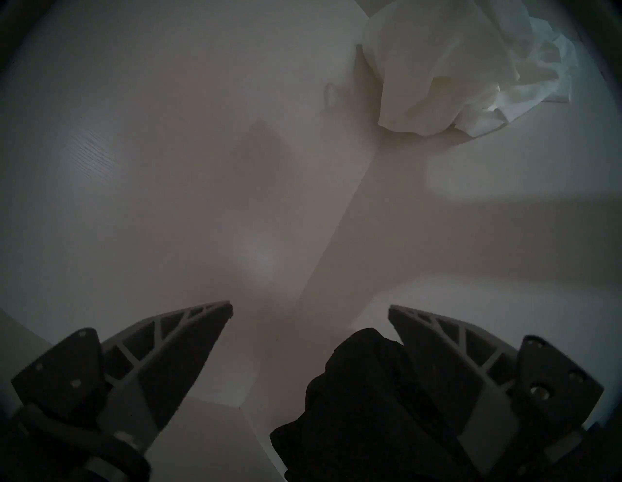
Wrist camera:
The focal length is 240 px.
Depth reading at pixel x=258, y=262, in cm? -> 42.6 cm.
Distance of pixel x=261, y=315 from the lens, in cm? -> 43.8 cm.
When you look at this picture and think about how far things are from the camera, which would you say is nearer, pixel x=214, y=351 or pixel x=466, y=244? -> Pixel x=466, y=244.
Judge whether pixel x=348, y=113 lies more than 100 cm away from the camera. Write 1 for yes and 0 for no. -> 0
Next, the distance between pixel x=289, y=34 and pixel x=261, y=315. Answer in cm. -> 55.9 cm.
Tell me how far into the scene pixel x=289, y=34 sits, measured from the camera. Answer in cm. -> 42.2 cm.
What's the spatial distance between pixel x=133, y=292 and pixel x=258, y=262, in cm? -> 20.2 cm.
